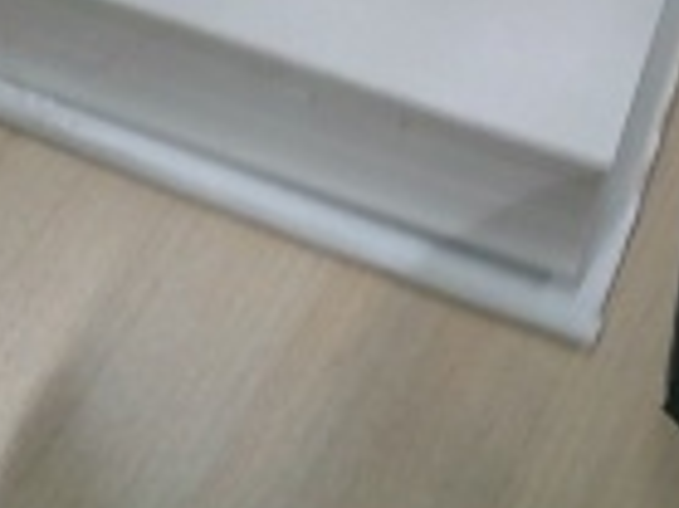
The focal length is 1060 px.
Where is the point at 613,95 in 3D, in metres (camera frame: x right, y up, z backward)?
(0.030, 0.018, -0.124)

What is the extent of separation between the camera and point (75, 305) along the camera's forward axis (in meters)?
0.13

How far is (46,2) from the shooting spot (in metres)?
0.13

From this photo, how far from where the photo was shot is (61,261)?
0.445ft

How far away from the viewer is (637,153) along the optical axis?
0.15 meters

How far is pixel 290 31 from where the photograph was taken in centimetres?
12.4

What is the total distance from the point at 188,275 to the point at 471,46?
0.149 ft

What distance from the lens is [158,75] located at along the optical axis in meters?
0.13

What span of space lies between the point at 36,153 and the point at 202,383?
0.04m

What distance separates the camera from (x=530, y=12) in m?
0.13

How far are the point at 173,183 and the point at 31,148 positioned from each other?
2.0 cm

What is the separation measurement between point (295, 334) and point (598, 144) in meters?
0.04

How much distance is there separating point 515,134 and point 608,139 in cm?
1.0

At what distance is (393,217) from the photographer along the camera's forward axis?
0.14 metres

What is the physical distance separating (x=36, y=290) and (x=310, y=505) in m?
0.04

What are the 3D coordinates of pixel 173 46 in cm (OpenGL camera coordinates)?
(-2.1, 2.6, -12.8)

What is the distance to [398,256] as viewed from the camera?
5.46 inches

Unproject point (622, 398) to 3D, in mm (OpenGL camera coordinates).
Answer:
(33, -17, -135)
